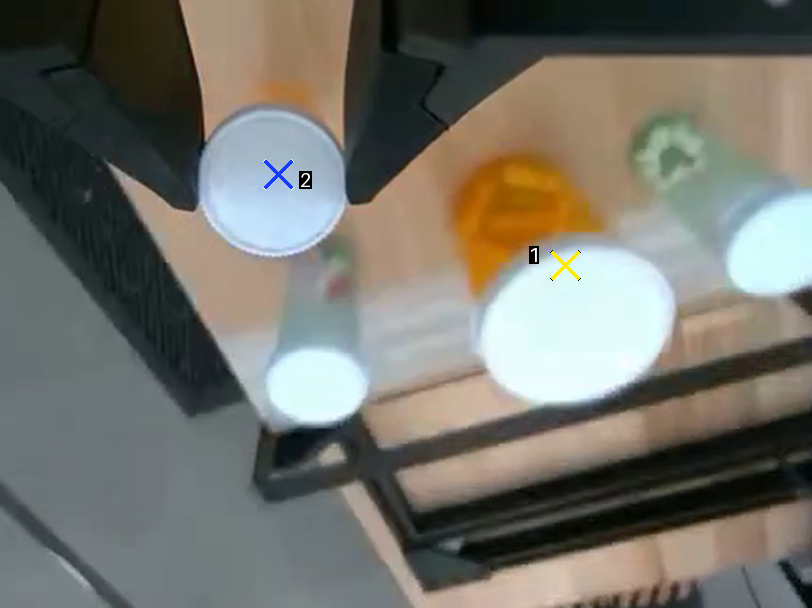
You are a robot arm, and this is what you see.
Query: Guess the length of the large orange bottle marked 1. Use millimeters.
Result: Roughly 71 millimeters.
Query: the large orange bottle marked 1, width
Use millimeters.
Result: Roughly 38 millimeters.
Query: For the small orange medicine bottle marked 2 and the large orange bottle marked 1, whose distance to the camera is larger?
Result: The large orange bottle.
